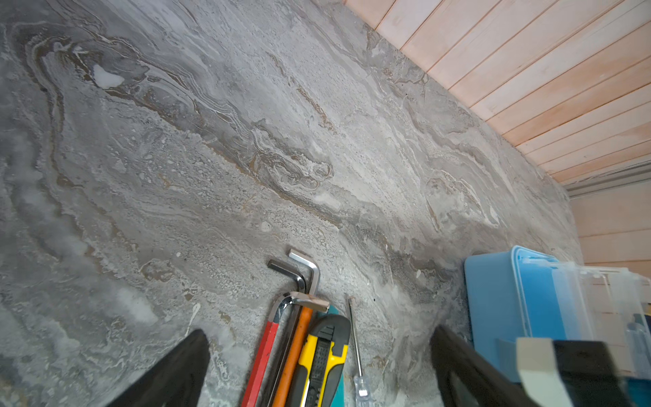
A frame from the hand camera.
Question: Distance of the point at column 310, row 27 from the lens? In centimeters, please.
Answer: approximately 33.1 cm

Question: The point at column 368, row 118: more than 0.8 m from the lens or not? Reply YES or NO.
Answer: NO

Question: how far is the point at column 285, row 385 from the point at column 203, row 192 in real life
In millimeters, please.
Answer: approximately 175 mm

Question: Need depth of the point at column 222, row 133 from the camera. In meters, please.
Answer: approximately 0.233 m

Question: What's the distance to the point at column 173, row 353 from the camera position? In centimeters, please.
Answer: approximately 7.9 cm

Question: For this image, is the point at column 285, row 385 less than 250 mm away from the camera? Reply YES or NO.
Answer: YES

